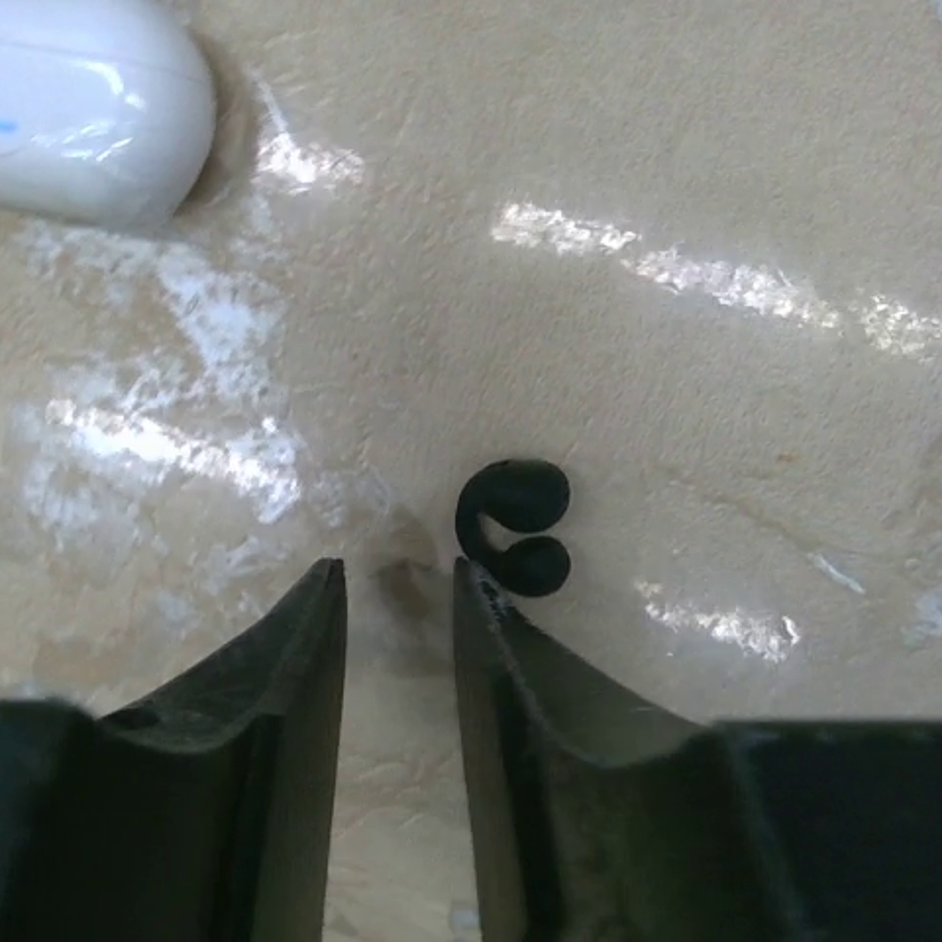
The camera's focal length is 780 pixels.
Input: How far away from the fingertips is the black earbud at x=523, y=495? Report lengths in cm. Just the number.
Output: 3
